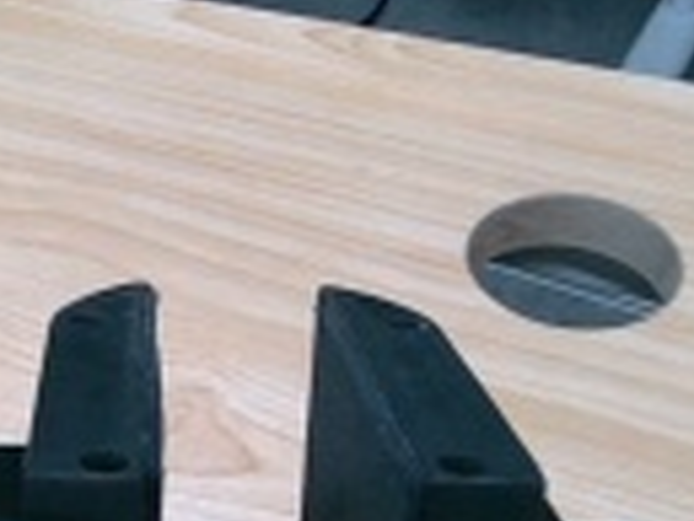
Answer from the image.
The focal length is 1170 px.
range to the spot at pixel (153,169) - 32.3 centimeters
range to the spot at pixel (352,330) - 9.7 centimeters
range to the spot at pixel (513,416) - 25.8 centimeters
